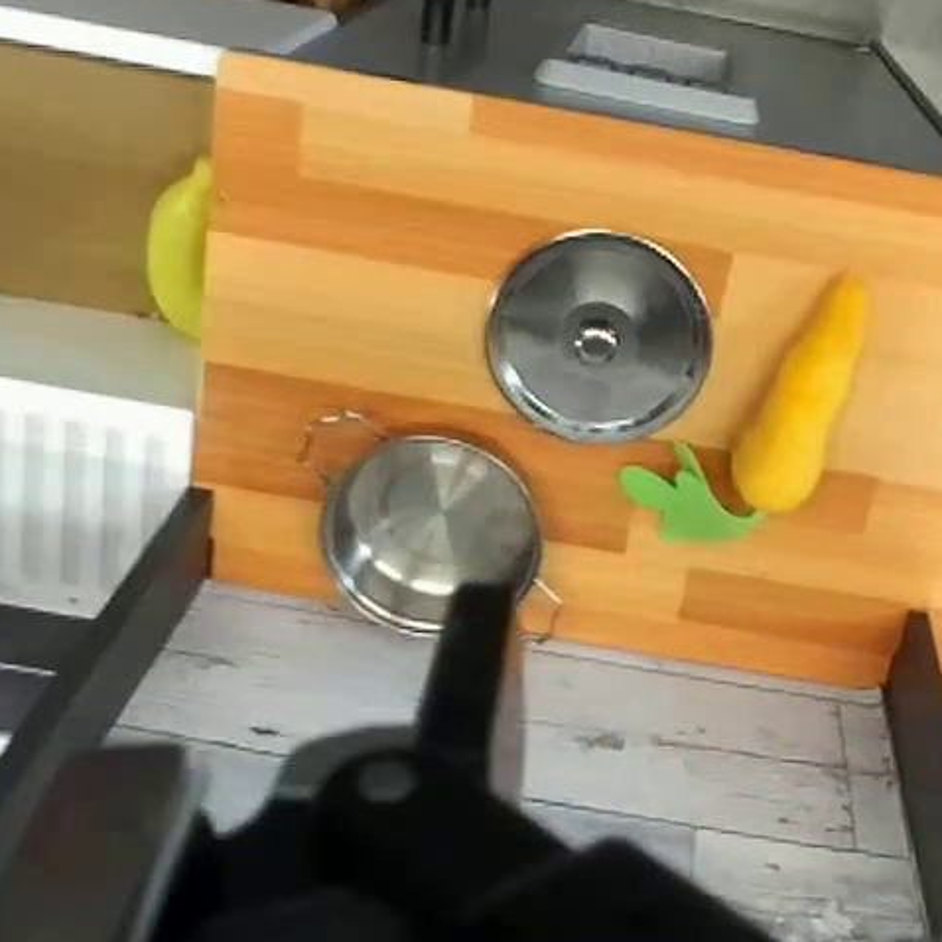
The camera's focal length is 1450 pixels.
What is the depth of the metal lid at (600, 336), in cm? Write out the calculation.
True size: about 9.7 cm
Edge pixels: (485, 336), (710, 336)
Size in the image = 710 - 485 = 225 px
Distance from the camera = focal length * true size / size in the image = 1450 * 9.7 / 225 = 62.5 cm
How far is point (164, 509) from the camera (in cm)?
68.3
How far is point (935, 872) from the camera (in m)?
0.55
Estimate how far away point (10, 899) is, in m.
0.10
